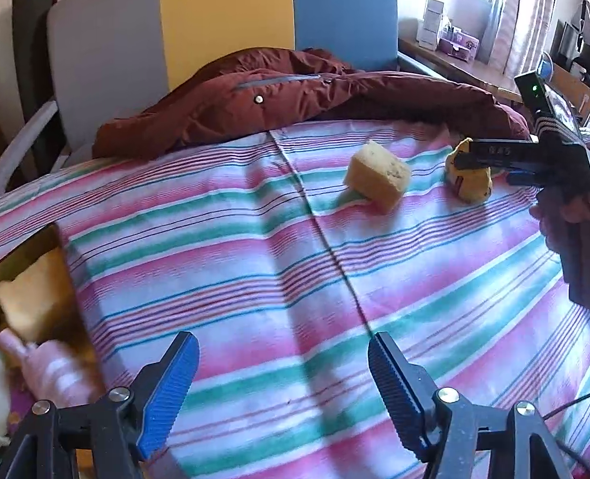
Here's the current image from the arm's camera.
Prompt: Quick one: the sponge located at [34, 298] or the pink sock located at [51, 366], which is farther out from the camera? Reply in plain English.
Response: Of the pink sock located at [51, 366] and the sponge located at [34, 298], the more distant from the viewpoint is the sponge.

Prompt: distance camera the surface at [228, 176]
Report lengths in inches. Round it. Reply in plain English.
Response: Relative to the camera, the surface at [228, 176] sits at a depth of 12 in.

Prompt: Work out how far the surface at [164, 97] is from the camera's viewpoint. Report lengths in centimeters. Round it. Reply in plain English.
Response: From where the picture was taken, the surface at [164, 97] is about 45 cm away.

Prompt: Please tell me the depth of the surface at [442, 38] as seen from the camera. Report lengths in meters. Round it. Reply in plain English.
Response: The range from the camera to the surface at [442, 38] is 0.94 m.

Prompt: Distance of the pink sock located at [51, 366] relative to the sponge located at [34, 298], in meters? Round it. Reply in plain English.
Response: The distance from the sponge located at [34, 298] to the pink sock located at [51, 366] is 0.07 m.

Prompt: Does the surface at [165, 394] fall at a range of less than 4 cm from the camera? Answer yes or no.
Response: No.

